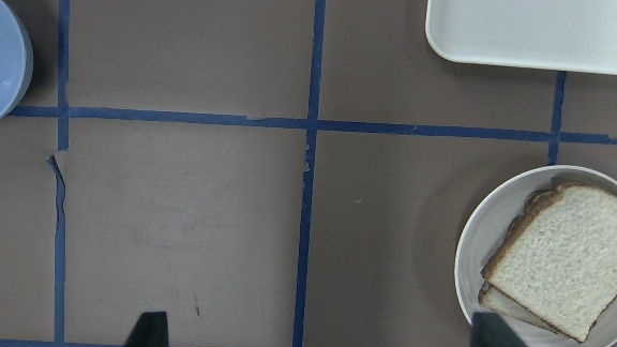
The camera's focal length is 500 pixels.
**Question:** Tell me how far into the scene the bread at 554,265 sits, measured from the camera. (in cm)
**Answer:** 46.7 cm

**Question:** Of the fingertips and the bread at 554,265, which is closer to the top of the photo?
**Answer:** the bread at 554,265

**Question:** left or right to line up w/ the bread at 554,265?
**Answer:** right

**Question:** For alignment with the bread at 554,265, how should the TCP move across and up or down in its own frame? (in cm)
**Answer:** right 24.6 cm, then down 8.8 cm

